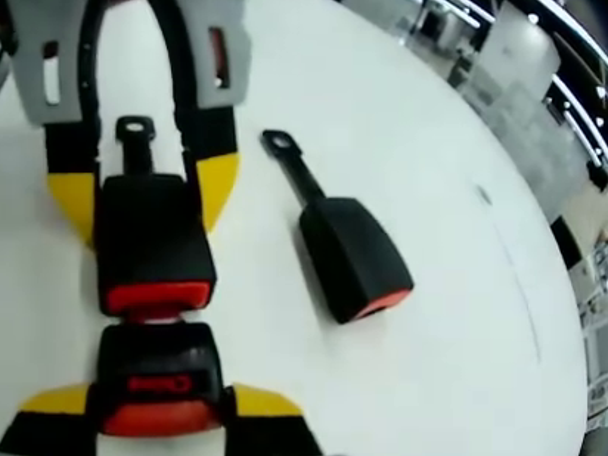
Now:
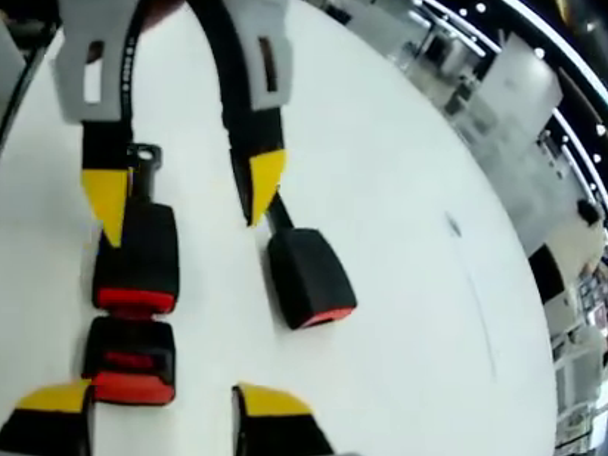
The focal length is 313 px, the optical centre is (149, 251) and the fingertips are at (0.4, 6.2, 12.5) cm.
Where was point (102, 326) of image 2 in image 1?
[114, 339]
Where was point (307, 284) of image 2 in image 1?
[354, 264]
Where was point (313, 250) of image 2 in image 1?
[353, 222]
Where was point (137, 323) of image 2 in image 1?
[161, 328]
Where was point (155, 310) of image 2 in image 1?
[184, 306]
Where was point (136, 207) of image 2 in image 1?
[131, 186]
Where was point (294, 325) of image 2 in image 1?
[343, 318]
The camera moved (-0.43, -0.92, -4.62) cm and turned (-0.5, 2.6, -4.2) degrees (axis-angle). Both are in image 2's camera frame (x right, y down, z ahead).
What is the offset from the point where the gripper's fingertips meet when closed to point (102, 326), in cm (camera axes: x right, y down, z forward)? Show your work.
In image 1: (114, 339)
Lens distortion: small
Without the rotation = (114, 339) rotated by (0.5, -2.6, 4.2) degrees = (93, 333)
Disparity in x = 93 − 102 = -9 px, too small to triangulate
Depth ≈ 16.1 cm
Right of the camera ≈ -2.5 cm
Down from the camera ≈ 4.0 cm
From the fingertips = (right, down, depth) − fingertips = (-2.5, 4.0, 16.1) − (0.4, 6.2, 12.5) = (-2.9, -2.2, 3.6) cm
Between the fingers? no
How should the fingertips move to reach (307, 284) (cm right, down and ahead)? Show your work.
In image 1: (354, 264)
Lens distortion: too large to triangulate
Depth ≈ 18.5 cm
Right of the camera ≈ 10.3 cm
Down from the camera ≈ 2.1 cm
From the fingertips = (right, down, depth) − fingertips = (10.3, 2.1, 18.5) − (0.4, 6.2, 12.5) = (9.9, -4.1, 6.0) cm
Between the fingers? no
